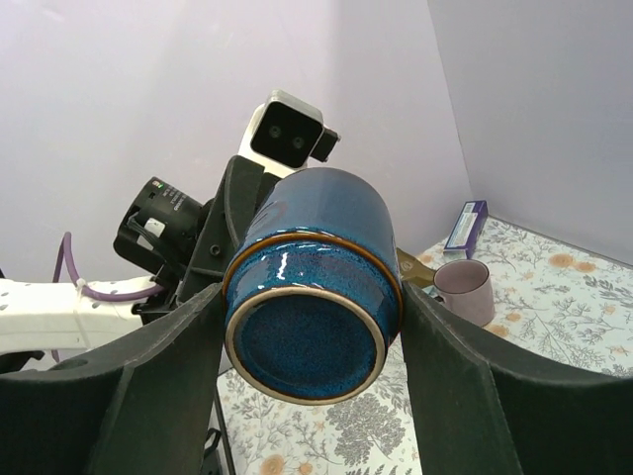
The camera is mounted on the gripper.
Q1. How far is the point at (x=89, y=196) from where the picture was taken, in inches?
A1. 25.6

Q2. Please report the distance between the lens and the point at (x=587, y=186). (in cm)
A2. 65.5

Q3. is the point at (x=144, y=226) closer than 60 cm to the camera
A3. yes

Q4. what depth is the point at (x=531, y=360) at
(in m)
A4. 0.076

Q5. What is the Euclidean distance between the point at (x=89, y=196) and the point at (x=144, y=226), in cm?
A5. 44.4

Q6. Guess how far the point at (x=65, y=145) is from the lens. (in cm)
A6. 61.8

